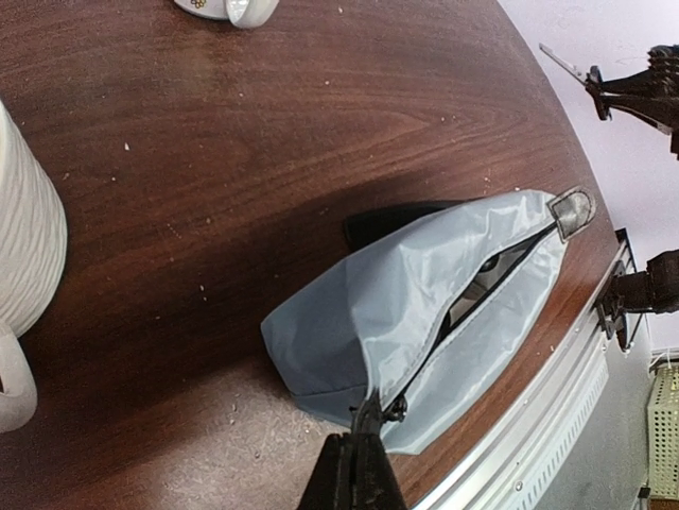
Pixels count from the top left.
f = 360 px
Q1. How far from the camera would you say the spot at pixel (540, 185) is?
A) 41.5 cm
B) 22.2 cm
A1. A) 41.5 cm

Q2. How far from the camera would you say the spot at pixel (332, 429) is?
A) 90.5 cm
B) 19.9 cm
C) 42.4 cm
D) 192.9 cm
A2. B) 19.9 cm

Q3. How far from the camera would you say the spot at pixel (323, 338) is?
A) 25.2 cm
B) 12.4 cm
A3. B) 12.4 cm

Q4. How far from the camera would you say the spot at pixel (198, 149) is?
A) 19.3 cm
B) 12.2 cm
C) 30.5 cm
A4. A) 19.3 cm

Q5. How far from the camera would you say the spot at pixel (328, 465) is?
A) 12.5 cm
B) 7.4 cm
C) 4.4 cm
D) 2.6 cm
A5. B) 7.4 cm

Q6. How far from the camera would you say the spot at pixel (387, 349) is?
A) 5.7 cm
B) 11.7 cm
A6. B) 11.7 cm

